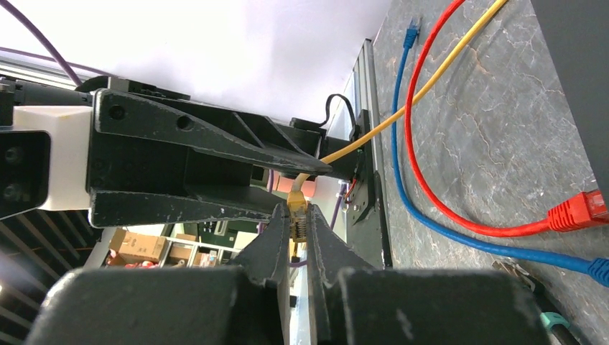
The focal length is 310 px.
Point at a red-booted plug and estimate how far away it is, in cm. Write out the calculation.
Location: (580, 213)
Edge pixels: (574, 196), (580, 229)
Span in pixels = √((580 − 574)² + (229 − 196)²) = 34 px
True span ≈ 1.5 cm
Distance = focal length × true span ÷ span in pixels = 310 × 1.5 ÷ 34 = 13.7 cm
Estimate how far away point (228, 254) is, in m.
3.927
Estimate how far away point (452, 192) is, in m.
0.253
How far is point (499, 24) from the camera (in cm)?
23.7
